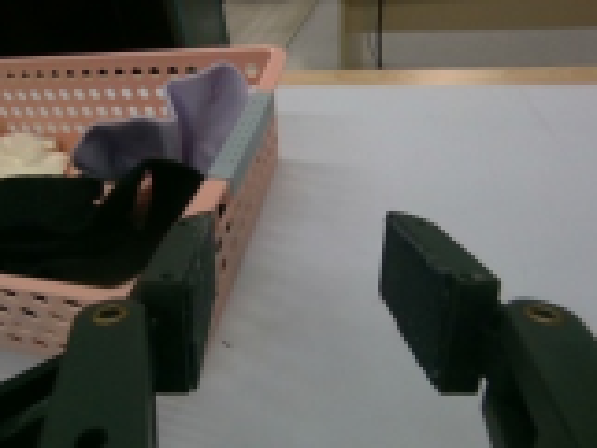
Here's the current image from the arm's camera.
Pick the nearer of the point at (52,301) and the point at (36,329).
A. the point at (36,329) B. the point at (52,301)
B. the point at (52,301)
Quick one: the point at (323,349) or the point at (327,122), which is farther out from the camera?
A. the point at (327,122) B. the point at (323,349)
A. the point at (327,122)
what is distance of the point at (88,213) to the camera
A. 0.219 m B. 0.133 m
A. 0.219 m
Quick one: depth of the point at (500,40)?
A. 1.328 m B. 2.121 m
B. 2.121 m
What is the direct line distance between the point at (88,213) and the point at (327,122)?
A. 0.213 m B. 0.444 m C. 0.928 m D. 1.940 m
A. 0.213 m
